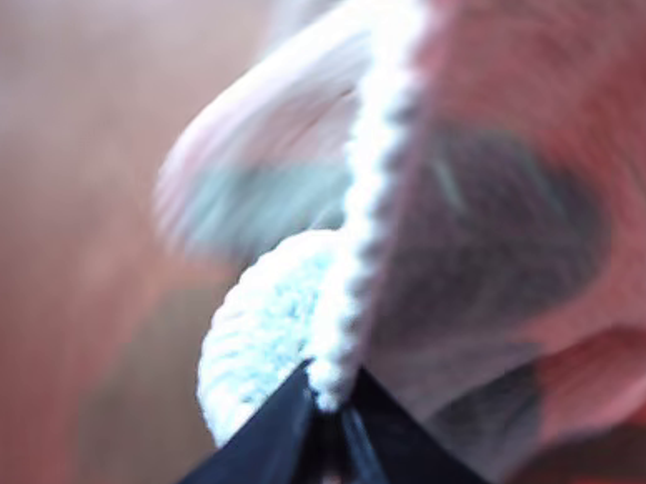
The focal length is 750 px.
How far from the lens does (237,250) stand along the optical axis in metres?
0.234

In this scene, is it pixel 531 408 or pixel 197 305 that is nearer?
pixel 531 408

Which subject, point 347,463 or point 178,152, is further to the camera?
point 178,152

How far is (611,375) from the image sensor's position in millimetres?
181

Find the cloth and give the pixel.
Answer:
[558, 60]

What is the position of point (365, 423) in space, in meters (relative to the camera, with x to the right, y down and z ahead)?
(0.006, 0.025, 0.105)

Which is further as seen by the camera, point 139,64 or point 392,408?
point 139,64

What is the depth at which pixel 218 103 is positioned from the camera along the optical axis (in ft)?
0.804

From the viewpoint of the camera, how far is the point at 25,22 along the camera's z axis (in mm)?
276

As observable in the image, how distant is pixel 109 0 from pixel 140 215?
0.263 feet

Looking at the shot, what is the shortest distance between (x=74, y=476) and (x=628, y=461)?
0.546 ft

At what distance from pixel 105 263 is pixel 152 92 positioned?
60 millimetres

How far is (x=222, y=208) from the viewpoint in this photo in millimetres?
239

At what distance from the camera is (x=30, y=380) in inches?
10.05

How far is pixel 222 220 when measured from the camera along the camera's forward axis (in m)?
0.238

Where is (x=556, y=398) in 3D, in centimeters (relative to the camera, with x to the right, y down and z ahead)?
(5.4, 3.6, 17.7)

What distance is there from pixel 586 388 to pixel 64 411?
0.539 feet

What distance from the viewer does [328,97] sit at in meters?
0.211
